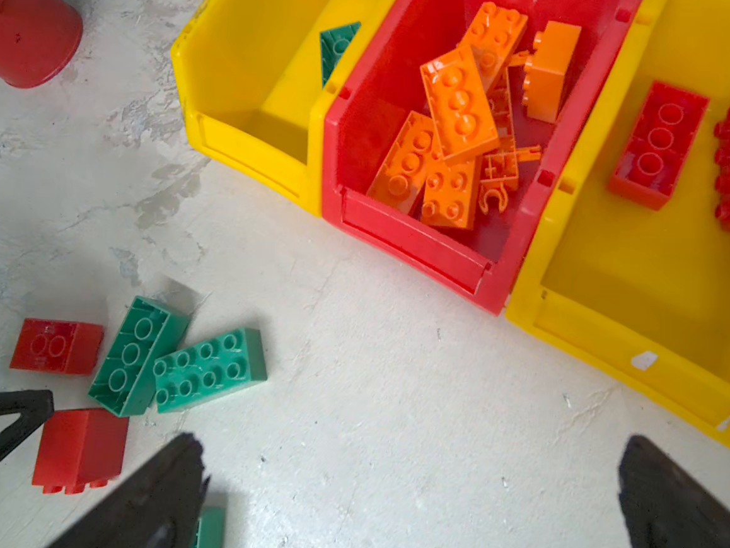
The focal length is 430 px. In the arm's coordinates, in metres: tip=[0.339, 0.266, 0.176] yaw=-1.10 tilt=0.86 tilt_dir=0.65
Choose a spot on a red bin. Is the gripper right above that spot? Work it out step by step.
Red bin: pixel (467, 254)
Going straight down, the gripper lands at: (465, 432)
Gap right in the image ~ 0.010 m
Gap up in the image ~ 0.081 m
Image right, in the arm's axes = (cos(yaw), sin(yaw)) = (cos(-1.10), sin(-1.10)) = (0.454, -0.891)
Image up, in the arm's axes = (-sin(yaw), cos(yaw)) = (0.891, 0.454)
Move = gap right * image right + gap up * image up = 0.010 * (0.454, -0.891) + 0.081 * (0.891, 0.454) = (0.077, 0.028) m
Target = tip + move = (0.339, 0.266) + (0.077, 0.028) = (0.416, 0.294) m
Length of the move = sqrt(0.077**2 + 0.028**2) = 0.082 m
Lined up (within 0.02 m)? 0.082 >= 0.02, so no
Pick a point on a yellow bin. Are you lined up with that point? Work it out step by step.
Yellow bin: pixel (239, 19)
Going straight down, the gripper lands at: (465, 432)
Gap right in the image ~ -0.133 m
Gap up in the image ~ 0.241 m
Image right, in the arm's axes = (cos(yaw), sin(yaw)) = (cos(-1.10), sin(-1.10)) = (0.454, -0.891)
Image up, in the arm's axes = (-sin(yaw), cos(yaw)) = (0.891, 0.454)
Move = gap right * image right + gap up * image up = -0.133 * (0.454, -0.891) + 0.241 * (0.891, 0.454) = (0.154, 0.228) m
Target = tip + move = (0.339, 0.266) + (0.154, 0.228) = (0.493, 0.494) m
Length of the move = sqrt(0.154**2 + 0.228**2) = 0.275 m
Lined up (within 0.02 m)? 0.275 >= 0.02, so no
